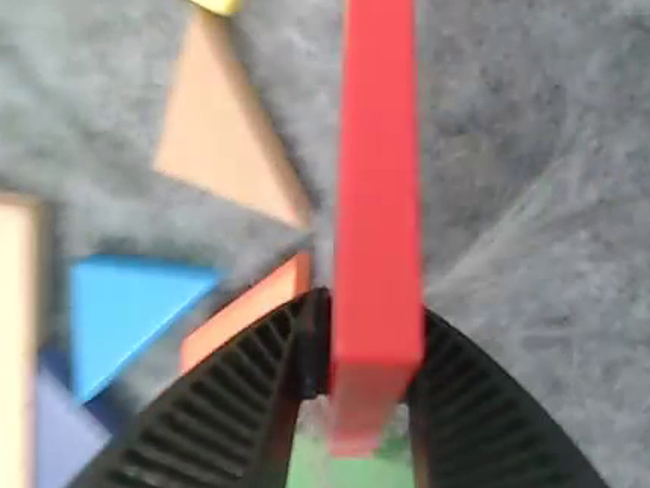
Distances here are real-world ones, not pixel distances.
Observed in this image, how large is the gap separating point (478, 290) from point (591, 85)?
0.051 metres

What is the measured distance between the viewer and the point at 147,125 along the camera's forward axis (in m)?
0.152

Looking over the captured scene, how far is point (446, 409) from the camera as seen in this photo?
0.097m

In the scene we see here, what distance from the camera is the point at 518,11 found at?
5.21 inches

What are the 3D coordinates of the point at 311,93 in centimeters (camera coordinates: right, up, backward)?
(-0.3, 3.2, -14.5)

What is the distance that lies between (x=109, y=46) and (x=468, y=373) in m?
0.100

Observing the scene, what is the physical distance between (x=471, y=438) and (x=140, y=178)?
98 mm

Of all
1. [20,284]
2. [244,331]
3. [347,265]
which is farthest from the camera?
[20,284]

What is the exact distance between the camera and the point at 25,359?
16.3cm

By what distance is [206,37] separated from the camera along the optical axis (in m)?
0.141

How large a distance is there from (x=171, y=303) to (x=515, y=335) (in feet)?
0.257

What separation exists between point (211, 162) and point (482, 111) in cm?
5.8

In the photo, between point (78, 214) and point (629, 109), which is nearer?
point (629, 109)

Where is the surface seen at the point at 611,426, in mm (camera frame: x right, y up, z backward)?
(69, -44, -162)

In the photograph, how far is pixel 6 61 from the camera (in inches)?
5.88

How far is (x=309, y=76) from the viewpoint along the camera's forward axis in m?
0.144

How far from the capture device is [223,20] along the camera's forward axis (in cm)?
14.2

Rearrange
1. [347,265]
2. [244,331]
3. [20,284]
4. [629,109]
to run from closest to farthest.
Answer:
[347,265] < [244,331] < [629,109] < [20,284]

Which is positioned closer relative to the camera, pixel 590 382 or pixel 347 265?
pixel 347 265

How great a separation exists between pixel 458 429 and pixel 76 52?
0.110 metres

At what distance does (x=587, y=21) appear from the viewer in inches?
5.16

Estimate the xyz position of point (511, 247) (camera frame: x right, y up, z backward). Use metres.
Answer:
(0.042, -0.001, -0.150)

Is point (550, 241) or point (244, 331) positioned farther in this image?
point (550, 241)
